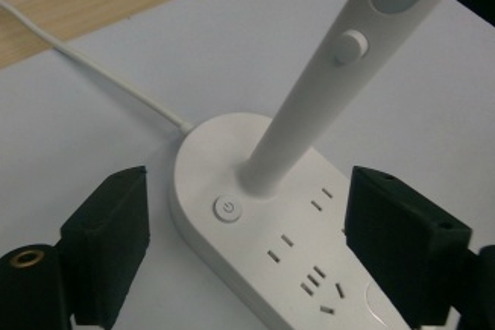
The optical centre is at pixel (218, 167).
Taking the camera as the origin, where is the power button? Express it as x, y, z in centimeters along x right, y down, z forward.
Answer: (0.5, 2.3, 18.5)
